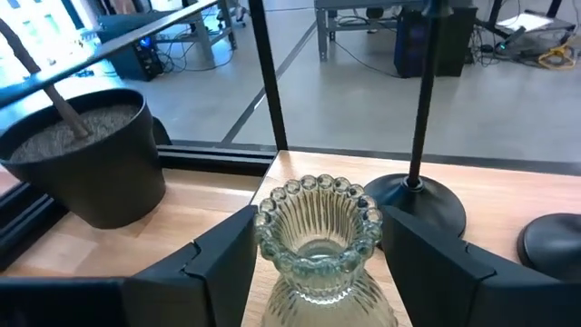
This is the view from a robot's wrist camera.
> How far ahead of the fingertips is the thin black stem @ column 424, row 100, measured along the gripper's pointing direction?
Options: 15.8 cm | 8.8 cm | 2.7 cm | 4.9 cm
4.9 cm
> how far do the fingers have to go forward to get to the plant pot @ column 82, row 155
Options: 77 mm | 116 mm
116 mm
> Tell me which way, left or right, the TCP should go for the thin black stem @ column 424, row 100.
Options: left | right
right
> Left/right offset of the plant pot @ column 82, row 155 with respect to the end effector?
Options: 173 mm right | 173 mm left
173 mm left
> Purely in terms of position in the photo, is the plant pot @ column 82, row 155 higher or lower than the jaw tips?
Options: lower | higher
higher
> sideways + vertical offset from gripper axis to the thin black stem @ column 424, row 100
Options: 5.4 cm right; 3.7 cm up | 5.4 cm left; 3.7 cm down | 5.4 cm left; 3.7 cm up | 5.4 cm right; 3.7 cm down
5.4 cm right; 3.7 cm up
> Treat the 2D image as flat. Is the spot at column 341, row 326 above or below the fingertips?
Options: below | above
below
